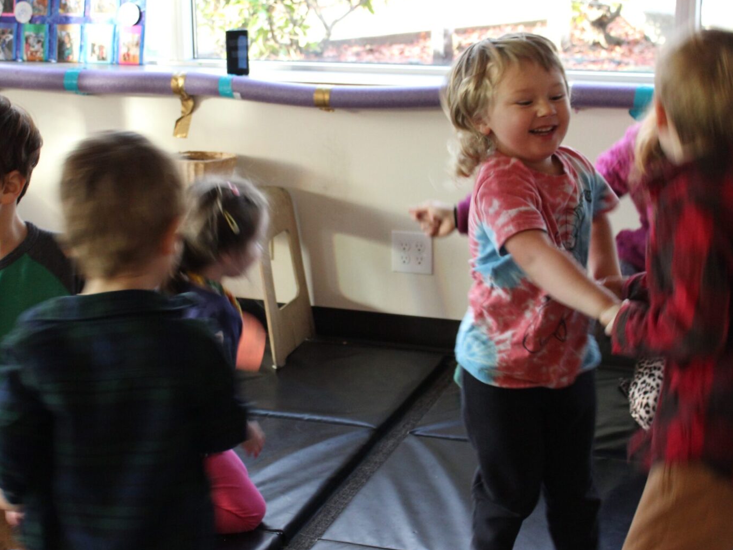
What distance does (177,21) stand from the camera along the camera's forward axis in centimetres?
346

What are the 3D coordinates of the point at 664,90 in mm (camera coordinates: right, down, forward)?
(351, -218, 1232)

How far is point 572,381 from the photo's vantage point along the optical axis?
1580 mm

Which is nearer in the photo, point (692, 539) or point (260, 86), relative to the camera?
point (692, 539)

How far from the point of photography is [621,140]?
2562 mm

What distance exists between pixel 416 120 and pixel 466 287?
52 centimetres

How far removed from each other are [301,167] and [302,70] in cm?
37

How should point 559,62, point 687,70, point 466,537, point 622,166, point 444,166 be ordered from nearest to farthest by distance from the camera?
point 687,70 < point 559,62 < point 466,537 < point 622,166 < point 444,166

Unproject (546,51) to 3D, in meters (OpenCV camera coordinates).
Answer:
(0.27, -0.33, 1.56)

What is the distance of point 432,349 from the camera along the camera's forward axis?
10.4 feet

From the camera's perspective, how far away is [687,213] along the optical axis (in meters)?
1.18

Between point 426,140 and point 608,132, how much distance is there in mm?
513

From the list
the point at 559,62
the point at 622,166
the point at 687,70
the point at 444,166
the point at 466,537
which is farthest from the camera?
the point at 444,166

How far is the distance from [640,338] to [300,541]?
1.07 m

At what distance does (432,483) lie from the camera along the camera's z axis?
2.29 meters

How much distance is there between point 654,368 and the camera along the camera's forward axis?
2.42 metres

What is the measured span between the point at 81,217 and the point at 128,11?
262 centimetres

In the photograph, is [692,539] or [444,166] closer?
[692,539]

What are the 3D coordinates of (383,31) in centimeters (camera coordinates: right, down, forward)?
(5, -77, 326)

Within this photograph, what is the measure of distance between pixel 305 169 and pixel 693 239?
211 cm

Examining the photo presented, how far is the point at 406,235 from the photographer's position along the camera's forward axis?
3121 millimetres

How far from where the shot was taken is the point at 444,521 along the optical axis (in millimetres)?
2127

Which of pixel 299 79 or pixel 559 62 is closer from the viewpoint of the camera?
pixel 559 62
